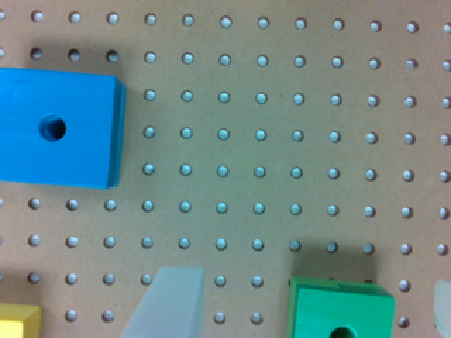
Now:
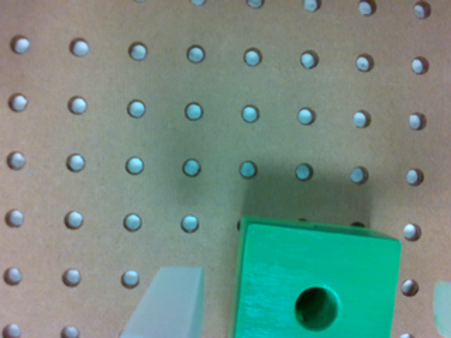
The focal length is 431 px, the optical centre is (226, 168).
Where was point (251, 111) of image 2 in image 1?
[296, 207]
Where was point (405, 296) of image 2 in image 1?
[400, 328]
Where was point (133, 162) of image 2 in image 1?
[220, 242]
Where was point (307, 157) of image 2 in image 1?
[334, 237]
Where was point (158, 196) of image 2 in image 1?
[236, 264]
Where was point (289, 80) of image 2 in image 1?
[321, 187]
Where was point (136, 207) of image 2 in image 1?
[222, 271]
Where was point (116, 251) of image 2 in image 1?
[210, 300]
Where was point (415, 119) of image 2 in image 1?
[405, 210]
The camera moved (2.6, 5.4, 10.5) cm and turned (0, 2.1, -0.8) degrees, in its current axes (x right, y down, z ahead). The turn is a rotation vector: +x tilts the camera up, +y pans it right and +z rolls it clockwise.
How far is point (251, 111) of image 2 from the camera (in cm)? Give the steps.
In image 1: (296, 207)
Lens distortion: small
Without the rotation = (296, 207) rotated by (0, -2.1, 0.8) degrees = (279, 208)
Shift in y = 208 − 111 = 97 px
Pixels from centre = 208 − 168 = 40 px
Depth = (focal length × move down − pixels from centre × move ahead) / shift = (431 × 5.4 − 40 × 10.5) / 97 = (2327.4 − 420) / 97 = 1907.4 / 97 = 19.7 cm
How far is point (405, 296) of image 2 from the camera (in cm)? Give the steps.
In image 1: (400, 328)
Lens distortion: small
Without the rotation = (400, 328) rotated by (0, -2.1, 0.8) degrees = (380, 328)
Shift in y = 328 − 296 = 32 px
Pixels from centre = 328 − 168 = 160 px
Depth = (focal length × move down − pixels from centre × move ahead) / shift = (431 × 5.4 − 160 × 10.5) / 32 = (2327.4 − 1680) / 32 = 647.4 / 32 = 20.2 cm
